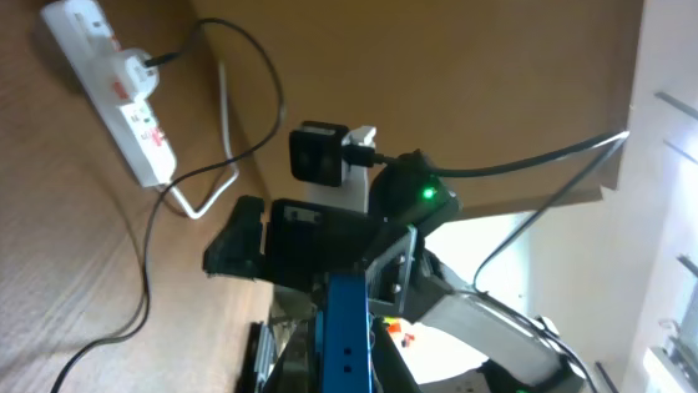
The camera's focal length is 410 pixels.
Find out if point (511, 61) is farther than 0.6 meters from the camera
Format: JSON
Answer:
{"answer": true}
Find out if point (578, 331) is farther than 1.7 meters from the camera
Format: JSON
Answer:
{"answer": true}
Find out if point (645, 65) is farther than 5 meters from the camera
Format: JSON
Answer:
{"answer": false}
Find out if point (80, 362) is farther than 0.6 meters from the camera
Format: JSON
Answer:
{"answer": false}
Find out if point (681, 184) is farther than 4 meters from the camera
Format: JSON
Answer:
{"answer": false}
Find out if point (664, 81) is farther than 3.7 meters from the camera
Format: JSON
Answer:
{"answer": false}
